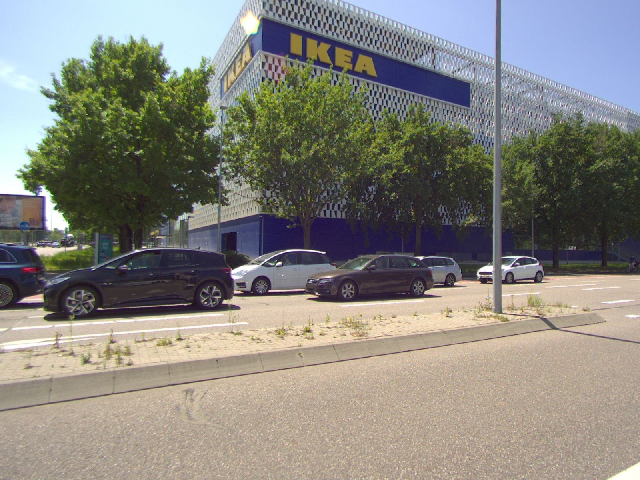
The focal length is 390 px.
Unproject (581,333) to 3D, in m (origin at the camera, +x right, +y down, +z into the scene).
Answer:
(4.45, 1.53, 6.54)

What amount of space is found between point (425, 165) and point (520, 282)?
12.7 meters

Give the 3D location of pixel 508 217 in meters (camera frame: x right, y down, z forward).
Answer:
(19.06, -2.19, 39.15)

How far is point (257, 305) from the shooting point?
32.9 feet

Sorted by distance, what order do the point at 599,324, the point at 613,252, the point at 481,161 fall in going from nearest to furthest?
the point at 599,324 < the point at 481,161 < the point at 613,252

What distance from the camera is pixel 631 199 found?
42.1 metres

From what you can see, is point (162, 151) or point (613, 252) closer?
point (162, 151)

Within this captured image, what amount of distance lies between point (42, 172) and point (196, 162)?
8.50m

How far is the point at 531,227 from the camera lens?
4386 cm

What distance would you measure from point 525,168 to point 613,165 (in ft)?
35.9

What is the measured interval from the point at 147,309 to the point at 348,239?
123 ft

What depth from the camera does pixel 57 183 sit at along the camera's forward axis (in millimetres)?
24091

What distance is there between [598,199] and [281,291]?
37.0m

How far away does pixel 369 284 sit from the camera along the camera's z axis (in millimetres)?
12303

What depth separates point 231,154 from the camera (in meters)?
26.4

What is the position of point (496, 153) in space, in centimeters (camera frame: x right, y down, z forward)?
(359, -170, 791)

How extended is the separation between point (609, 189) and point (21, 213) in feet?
177

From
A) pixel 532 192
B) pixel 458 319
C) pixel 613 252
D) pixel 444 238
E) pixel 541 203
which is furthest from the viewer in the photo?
pixel 613 252

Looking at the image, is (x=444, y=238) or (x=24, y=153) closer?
(x=24, y=153)

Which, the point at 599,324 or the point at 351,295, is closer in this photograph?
the point at 599,324

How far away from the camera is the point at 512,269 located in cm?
2081

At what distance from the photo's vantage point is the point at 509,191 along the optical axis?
3510 centimetres

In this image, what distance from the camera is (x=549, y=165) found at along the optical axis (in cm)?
4080
